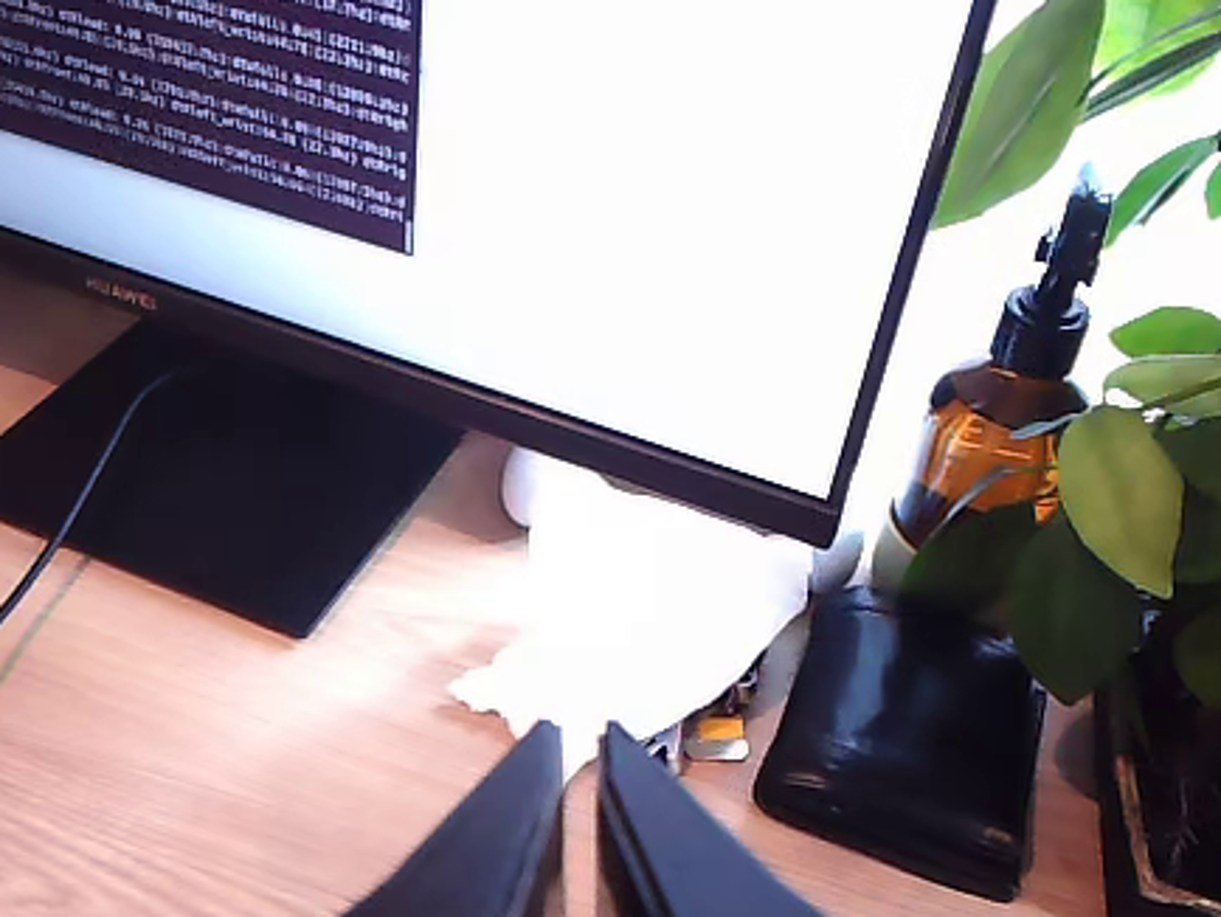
**Which direction, right or left in the image, do you nudge the white tissue to move it farther from the amber pump bottle at [980, 462]?**
left

**Suppose someone at the camera is told the amber pump bottle at [980, 462] is leftward of the white tissue. Were they told the truth?**
no

